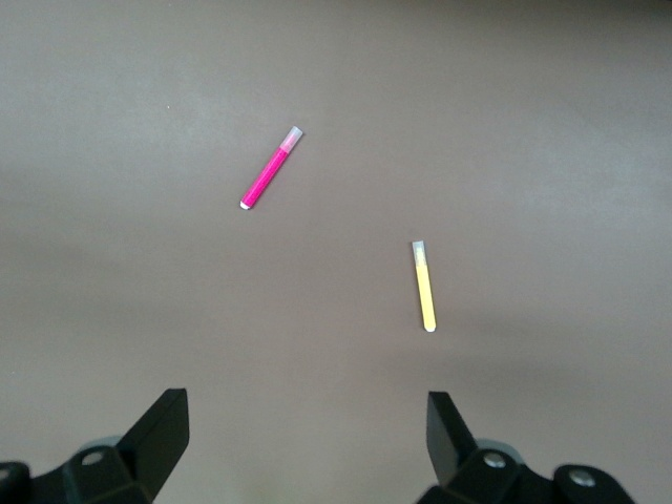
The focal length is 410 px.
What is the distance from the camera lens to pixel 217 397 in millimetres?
616

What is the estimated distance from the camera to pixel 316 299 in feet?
1.936

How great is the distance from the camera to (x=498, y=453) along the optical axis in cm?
11.2

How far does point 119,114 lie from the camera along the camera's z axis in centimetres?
55.9

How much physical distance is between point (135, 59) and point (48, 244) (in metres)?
0.294

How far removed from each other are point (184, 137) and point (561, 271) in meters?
0.564

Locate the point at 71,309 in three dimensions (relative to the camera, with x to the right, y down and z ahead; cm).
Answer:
(-39.8, 8.3, 60.1)

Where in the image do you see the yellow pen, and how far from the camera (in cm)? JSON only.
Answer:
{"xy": [424, 288], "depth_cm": 58.0}

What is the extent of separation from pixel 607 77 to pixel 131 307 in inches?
29.07

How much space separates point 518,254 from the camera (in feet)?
1.881

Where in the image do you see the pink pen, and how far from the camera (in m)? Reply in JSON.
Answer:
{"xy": [270, 169], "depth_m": 0.561}

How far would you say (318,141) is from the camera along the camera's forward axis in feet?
1.830

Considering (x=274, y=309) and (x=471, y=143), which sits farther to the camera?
(x=274, y=309)

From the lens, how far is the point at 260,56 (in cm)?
54.4

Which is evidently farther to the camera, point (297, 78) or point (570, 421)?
point (570, 421)

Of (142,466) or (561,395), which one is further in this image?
(561,395)

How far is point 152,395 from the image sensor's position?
61.8 centimetres

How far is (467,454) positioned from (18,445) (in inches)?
31.15

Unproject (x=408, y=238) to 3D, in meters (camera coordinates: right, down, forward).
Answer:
(0.099, -0.021, 0.574)
